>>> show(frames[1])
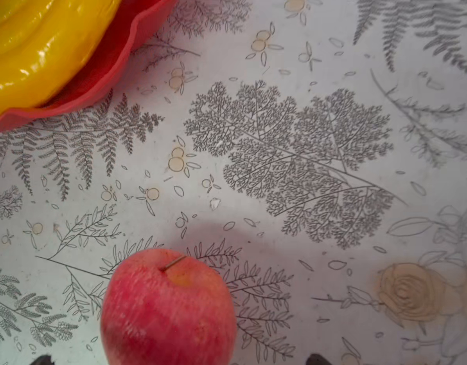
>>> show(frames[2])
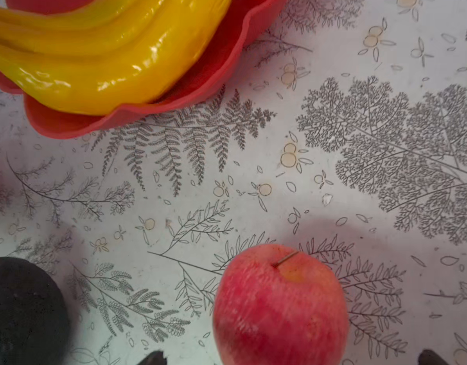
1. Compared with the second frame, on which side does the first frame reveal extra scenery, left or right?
Right
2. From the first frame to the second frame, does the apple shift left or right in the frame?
Right
